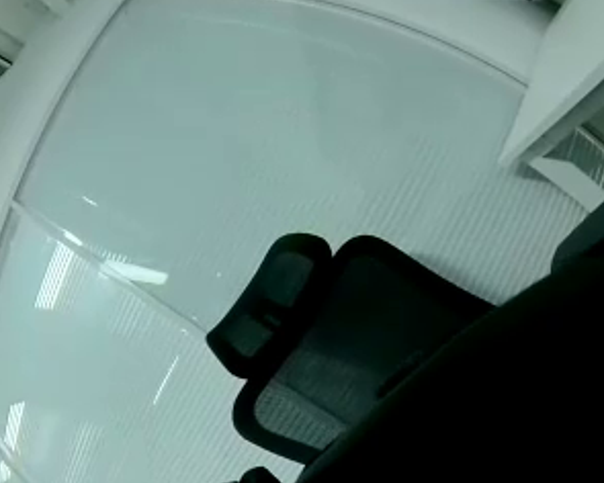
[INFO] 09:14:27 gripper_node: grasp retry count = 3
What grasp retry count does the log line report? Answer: The log line reports a grasp retry count of 3.
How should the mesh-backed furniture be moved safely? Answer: Hold its sturdy frame and move it slowly.
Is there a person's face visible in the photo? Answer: No, no face can be seen in the photo.
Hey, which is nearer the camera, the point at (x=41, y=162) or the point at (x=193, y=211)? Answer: The point at (x=193, y=211) is nearer the lens.
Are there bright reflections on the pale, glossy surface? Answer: Yes, on the left side.
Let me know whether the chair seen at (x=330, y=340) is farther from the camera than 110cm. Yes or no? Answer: no
